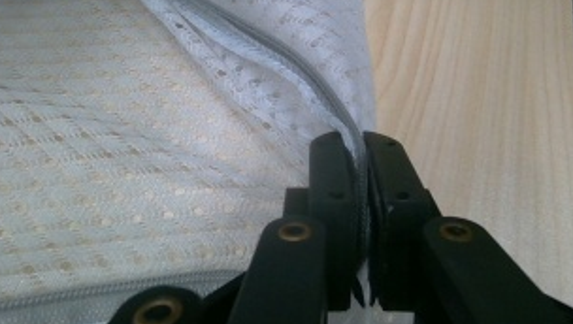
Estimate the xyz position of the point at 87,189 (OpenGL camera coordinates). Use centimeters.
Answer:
(-5.5, -0.7, -11.7)

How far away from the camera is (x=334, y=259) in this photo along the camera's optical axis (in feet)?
0.242

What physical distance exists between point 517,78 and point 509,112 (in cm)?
1.5

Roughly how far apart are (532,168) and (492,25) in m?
0.057

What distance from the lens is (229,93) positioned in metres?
0.114

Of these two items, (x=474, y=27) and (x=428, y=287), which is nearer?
(x=428, y=287)

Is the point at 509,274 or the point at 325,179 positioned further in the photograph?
the point at 325,179

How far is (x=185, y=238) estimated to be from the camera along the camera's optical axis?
0.374 feet

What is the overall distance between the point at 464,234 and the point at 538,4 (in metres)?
0.131

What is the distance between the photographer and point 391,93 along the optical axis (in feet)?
0.427

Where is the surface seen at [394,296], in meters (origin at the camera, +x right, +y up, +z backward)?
(0.020, -0.025, -0.075)

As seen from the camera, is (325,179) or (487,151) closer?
(325,179)

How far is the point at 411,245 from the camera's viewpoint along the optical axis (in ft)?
0.238

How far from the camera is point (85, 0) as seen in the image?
0.149m

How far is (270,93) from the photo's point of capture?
0.366ft

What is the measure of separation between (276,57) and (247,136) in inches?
0.93

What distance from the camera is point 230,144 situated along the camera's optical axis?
11.3 centimetres

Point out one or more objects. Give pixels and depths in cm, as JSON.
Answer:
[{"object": "fabric", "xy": [364, 198], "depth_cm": 8.9}]
